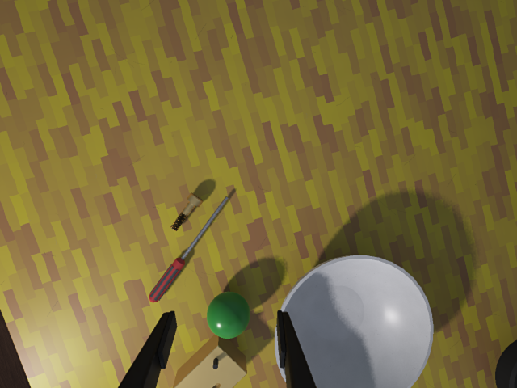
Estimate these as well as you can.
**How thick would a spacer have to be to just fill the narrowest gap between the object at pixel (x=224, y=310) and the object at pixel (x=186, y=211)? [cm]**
about 7.6 cm

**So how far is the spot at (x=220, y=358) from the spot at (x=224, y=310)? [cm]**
about 5.3 cm

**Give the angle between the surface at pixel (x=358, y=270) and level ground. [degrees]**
about 43°

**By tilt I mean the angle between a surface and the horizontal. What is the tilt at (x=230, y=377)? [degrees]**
about 0°

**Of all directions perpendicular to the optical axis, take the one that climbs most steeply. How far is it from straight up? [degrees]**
about 83°

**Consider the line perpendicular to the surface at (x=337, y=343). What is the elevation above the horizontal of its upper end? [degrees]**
about 83°

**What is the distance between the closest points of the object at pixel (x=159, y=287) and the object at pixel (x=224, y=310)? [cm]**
about 4.3 cm

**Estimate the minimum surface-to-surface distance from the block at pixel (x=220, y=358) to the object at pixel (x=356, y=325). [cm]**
about 3.7 cm

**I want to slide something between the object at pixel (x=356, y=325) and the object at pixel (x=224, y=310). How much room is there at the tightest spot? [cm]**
about 2.7 cm

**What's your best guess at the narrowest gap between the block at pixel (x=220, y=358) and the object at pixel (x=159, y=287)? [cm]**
about 6.8 cm

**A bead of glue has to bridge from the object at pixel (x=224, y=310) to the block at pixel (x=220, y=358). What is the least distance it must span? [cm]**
about 0.8 cm

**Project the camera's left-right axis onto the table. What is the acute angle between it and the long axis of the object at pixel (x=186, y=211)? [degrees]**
about 54°

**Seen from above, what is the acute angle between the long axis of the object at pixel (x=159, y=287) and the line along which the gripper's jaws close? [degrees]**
about 54°

